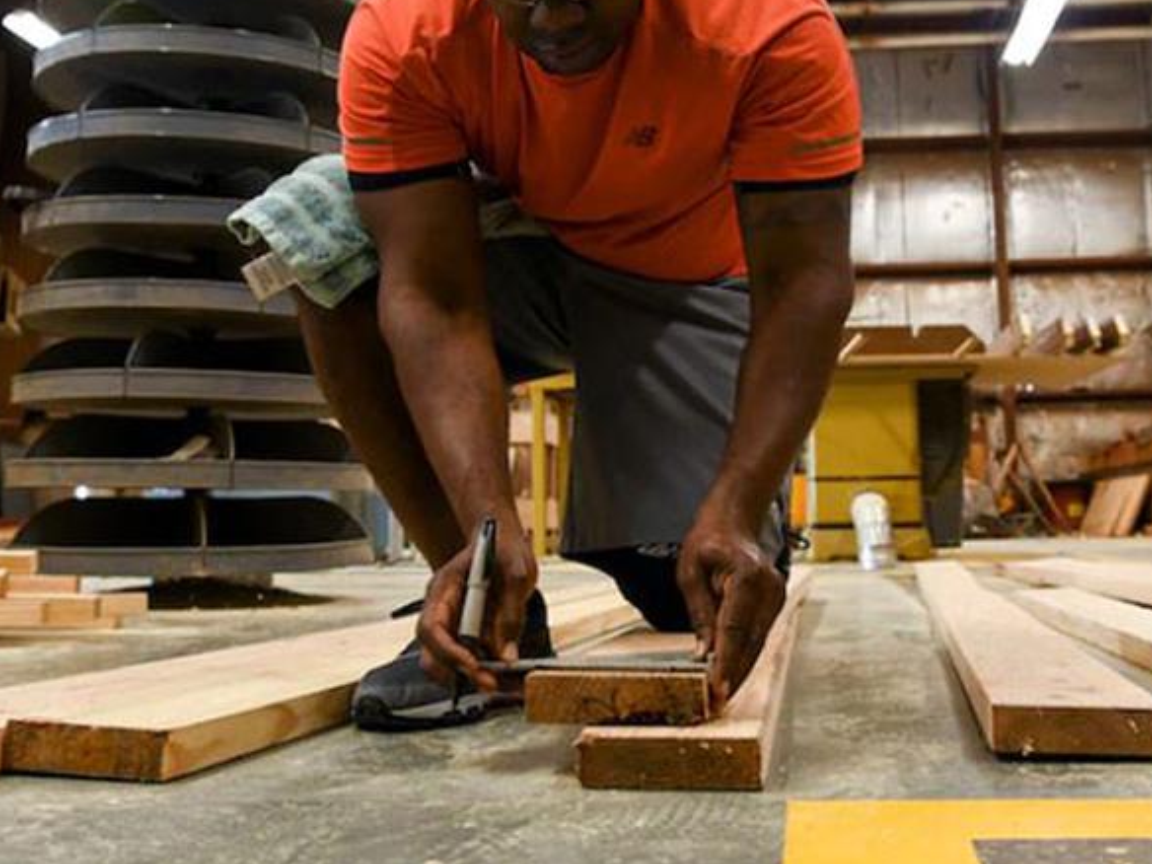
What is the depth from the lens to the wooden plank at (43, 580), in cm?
266.2
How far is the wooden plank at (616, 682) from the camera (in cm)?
116.8
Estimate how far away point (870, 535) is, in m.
5.008
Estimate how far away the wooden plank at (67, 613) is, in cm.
246.3
